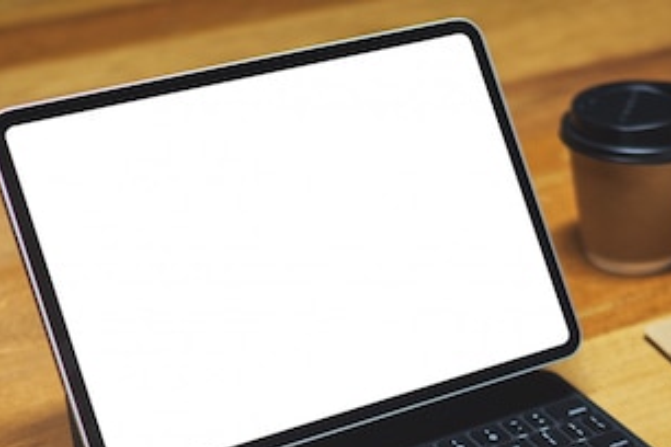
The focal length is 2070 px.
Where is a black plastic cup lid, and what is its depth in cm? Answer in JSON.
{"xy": [641, 123], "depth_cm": 110.5}
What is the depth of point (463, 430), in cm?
99.7
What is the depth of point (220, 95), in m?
0.973
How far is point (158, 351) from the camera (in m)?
0.946
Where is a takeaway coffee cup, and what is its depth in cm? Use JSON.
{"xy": [637, 172], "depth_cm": 111.4}
